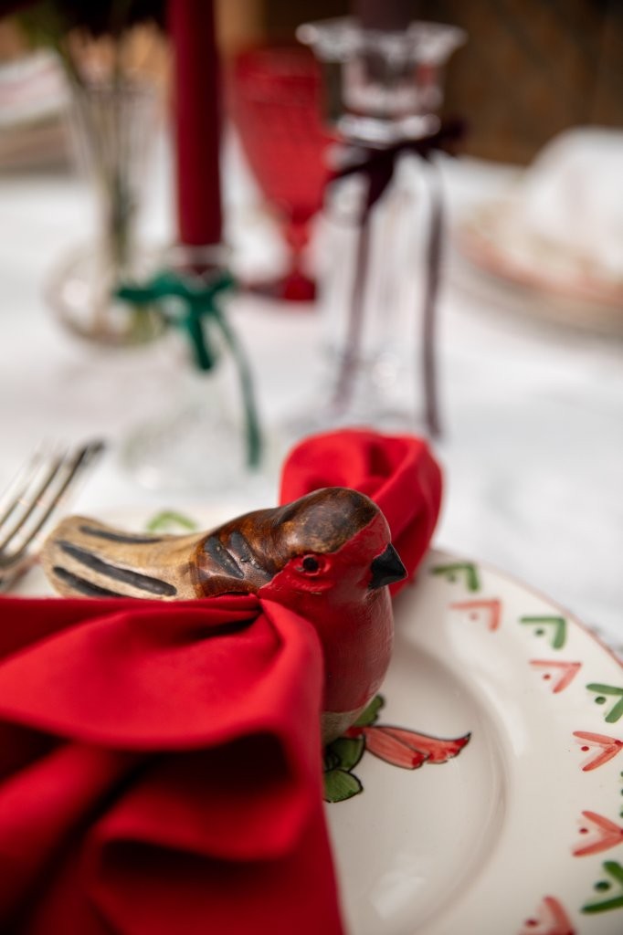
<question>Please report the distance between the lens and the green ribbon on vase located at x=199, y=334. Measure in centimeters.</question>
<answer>59.3 centimeters, roughly.</answer>
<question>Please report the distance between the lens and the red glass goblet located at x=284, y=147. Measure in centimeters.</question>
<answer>77.4 centimeters, roughly.</answer>
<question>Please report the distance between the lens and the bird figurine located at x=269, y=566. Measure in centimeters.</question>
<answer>42.5 centimeters, roughly.</answer>
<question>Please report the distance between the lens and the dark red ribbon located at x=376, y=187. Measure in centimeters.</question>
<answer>60.8 centimeters, roughly.</answer>
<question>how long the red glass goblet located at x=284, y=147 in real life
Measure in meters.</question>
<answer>0.140 meters, roughly.</answer>
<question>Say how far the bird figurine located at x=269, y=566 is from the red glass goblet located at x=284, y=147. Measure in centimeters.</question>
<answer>About 40.4 centimeters.</answer>
